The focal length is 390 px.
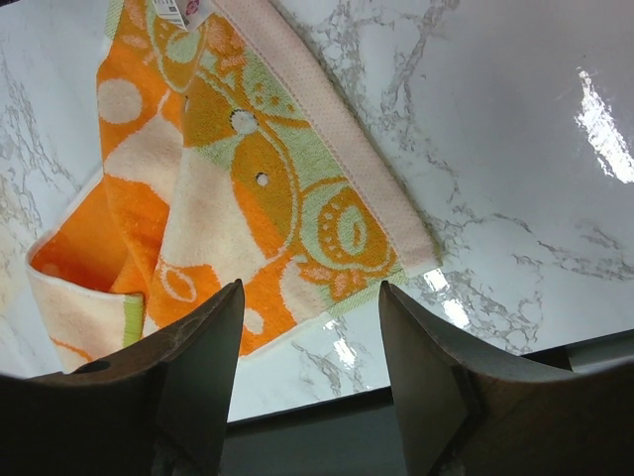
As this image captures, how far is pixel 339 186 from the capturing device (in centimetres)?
20.3

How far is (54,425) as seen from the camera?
4.8cm

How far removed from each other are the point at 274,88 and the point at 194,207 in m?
0.088

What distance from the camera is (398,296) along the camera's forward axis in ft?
0.419

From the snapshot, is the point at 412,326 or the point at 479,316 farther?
the point at 479,316

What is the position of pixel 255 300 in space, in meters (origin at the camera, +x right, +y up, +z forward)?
(-0.039, -0.041, 0.255)

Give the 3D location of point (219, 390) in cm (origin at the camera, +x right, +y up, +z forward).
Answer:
(-2.8, -4.4, 11.2)

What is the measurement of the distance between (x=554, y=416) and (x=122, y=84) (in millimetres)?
277

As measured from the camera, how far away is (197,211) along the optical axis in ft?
0.788

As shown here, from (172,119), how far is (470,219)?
0.597ft

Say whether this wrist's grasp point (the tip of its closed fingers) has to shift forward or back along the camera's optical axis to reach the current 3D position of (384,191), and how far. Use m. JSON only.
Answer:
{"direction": "forward", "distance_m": 0.044}

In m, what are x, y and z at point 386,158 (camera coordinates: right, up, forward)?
(0.035, 0.039, 0.188)

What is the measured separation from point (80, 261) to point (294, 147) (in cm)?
23.7

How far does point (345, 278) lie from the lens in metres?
0.219

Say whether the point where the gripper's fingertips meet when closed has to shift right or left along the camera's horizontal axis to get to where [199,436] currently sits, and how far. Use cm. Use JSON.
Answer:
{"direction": "left", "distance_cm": 2.6}

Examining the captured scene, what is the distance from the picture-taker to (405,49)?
0.552 ft

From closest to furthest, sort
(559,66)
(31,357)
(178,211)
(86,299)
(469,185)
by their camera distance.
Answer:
(559,66) → (469,185) → (178,211) → (86,299) → (31,357)

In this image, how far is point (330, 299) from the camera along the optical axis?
23.0 centimetres

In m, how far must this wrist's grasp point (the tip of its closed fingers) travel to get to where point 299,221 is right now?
0.078

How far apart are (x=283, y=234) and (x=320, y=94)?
0.080m

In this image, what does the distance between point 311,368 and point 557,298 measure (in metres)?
0.151

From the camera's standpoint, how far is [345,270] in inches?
8.56

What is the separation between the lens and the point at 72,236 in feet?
1.070

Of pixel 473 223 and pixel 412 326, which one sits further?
pixel 473 223

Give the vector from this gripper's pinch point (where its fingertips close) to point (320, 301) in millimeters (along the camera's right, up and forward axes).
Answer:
(5, -17, 85)

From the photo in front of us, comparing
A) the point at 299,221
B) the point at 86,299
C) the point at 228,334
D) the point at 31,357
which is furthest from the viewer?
the point at 31,357
